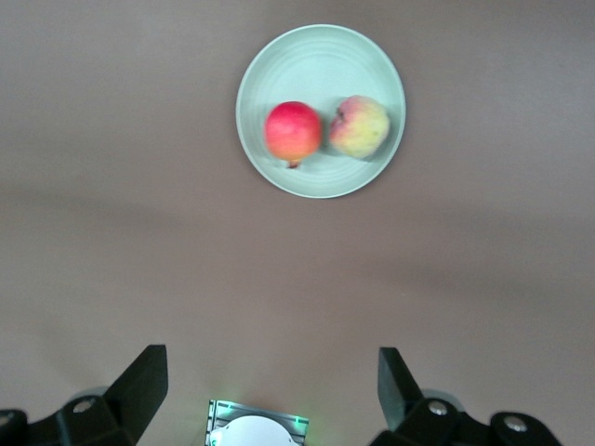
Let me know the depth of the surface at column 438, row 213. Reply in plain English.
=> The distance between the lens and the surface at column 438, row 213 is 53.3 cm.
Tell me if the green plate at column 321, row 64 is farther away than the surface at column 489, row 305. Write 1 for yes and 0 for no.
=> 0
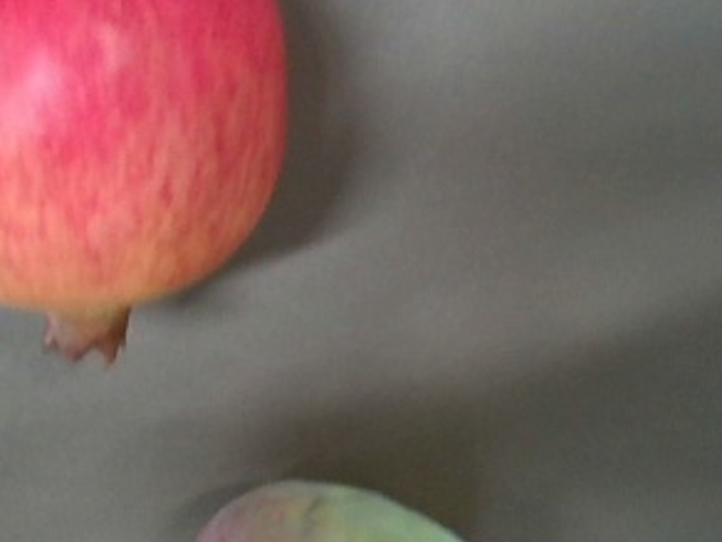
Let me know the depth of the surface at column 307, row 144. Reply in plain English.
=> The distance between the lens and the surface at column 307, row 144 is 20.7 cm.
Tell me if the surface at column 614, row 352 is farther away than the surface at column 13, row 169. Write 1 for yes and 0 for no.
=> 1
